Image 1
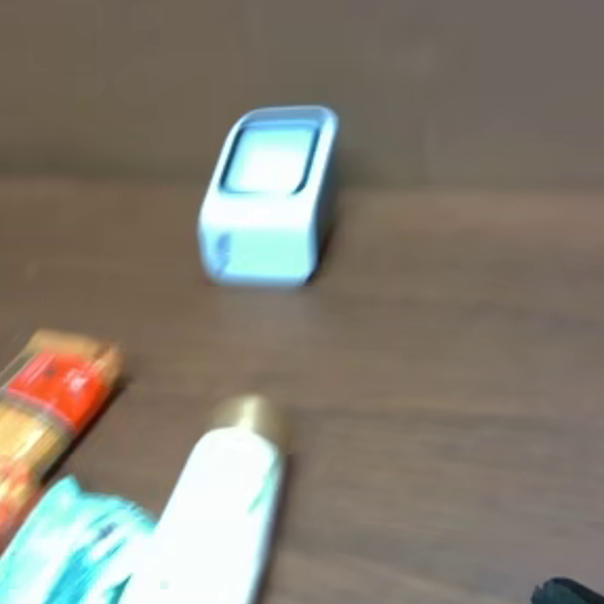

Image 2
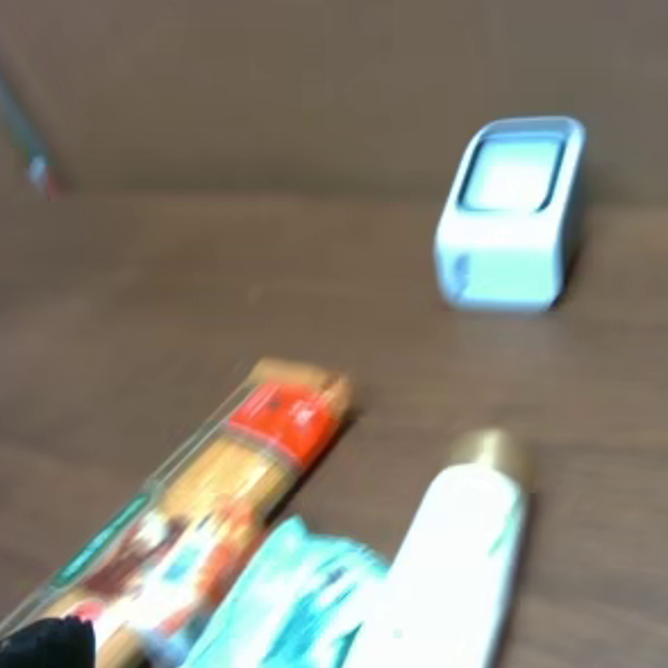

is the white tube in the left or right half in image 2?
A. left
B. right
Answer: B.
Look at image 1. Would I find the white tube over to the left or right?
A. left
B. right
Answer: A.
